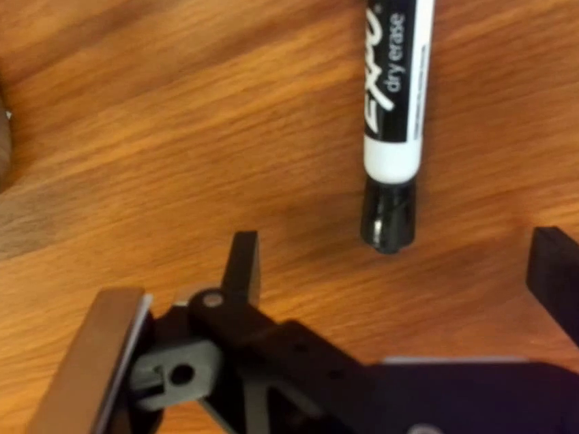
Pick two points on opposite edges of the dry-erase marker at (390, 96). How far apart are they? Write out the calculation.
Actual size ≈ 1.8 cm
Endpoints: (364, 95), (426, 99)
Apparent size = √((426 − 364)² + (99 − 95)²) = 62 px
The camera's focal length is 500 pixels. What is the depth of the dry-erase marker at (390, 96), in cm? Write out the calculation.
Distance = focal length × actual size / apparent size = 500 × 1.8 / 62 = 14.5 cm
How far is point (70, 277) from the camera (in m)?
0.210
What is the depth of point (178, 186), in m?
0.182
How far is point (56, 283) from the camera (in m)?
0.213
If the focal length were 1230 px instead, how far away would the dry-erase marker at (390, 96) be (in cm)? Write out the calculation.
Distance = focal length × actual size / apparent size = 1230 × 1.8 / 62 = 35.7 cm
